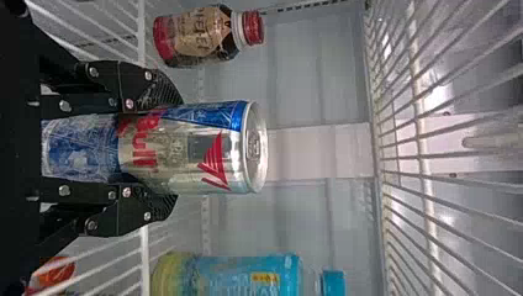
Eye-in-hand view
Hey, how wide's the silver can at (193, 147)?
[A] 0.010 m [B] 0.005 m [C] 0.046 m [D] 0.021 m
[C] 0.046 m
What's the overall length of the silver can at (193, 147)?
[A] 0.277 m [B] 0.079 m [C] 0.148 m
[B] 0.079 m
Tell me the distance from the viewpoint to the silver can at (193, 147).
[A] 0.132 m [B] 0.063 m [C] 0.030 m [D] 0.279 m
[A] 0.132 m
